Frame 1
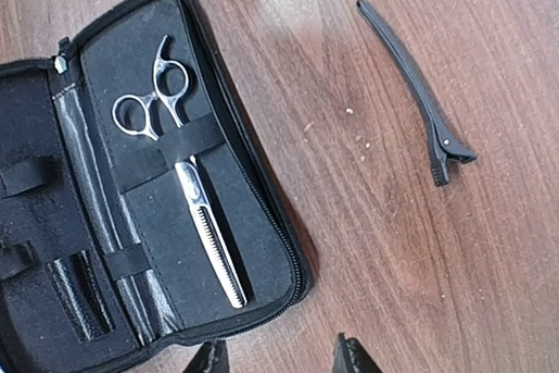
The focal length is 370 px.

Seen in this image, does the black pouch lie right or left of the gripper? left
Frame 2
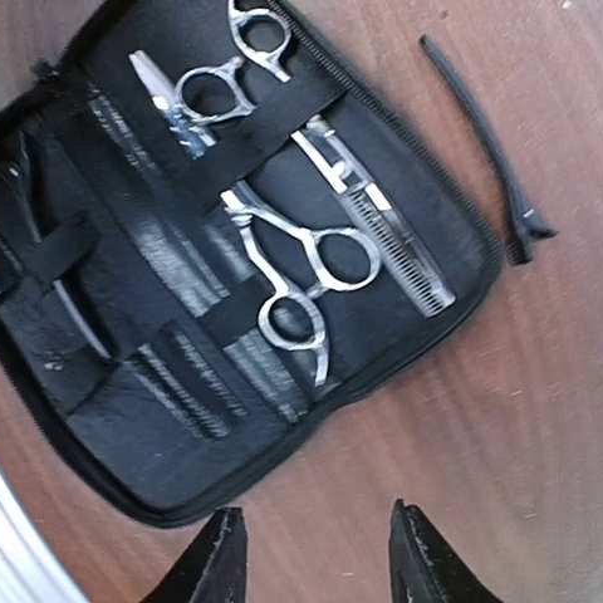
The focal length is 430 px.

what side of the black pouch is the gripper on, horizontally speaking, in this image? right
